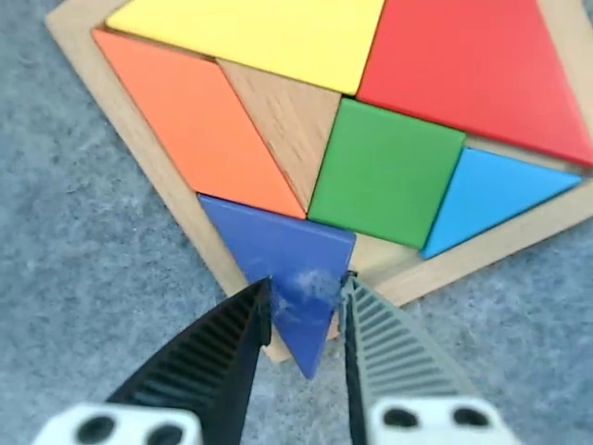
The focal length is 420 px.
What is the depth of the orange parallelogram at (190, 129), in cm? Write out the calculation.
Actual size ~ 2.5 cm
Edge pixels: (164, 147), (238, 99)
Size in the image = sqrt((238 - 164)**2 + (147 - 99)**2) = 88 px
Distance from the camera = focal length * actual size / size in the image = 420 * 2.5 / 88 = 11.9 cm
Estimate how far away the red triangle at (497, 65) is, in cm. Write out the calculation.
Actual size ~ 5.1 cm
Edge pixels: (376, 31), (569, 85)
Size in the image = sqrt((569 - 376)**2 + (85 - 31)**2) = 200 px
Distance from the camera = focal length * actual size / size in the image = 420 * 5.1 / 200 = 10.7 cm
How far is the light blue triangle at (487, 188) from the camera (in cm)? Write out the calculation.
Actual size ~ 2.4 cm
Edge pixels: (468, 148), (503, 221)
Size in the image = sqrt((503 - 468)**2 + (221 - 148)**2) = 81 px
Distance from the camera = focal length * actual size / size in the image = 420 * 2.4 / 81 = 12.4 cm
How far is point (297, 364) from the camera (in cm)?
14.1
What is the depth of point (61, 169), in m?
0.129
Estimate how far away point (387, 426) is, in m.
0.073
